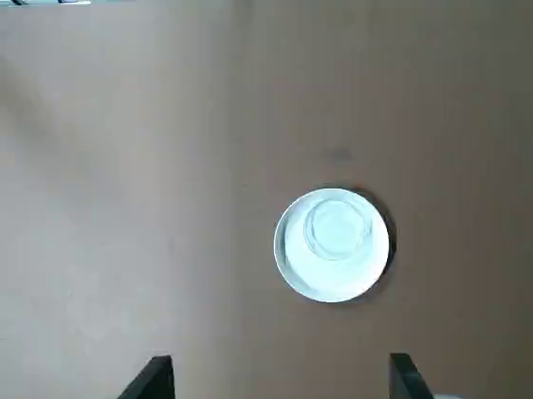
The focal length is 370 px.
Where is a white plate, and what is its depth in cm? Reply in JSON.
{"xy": [332, 241], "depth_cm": 60.5}
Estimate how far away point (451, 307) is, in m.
0.613
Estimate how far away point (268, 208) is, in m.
0.605
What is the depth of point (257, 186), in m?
0.602
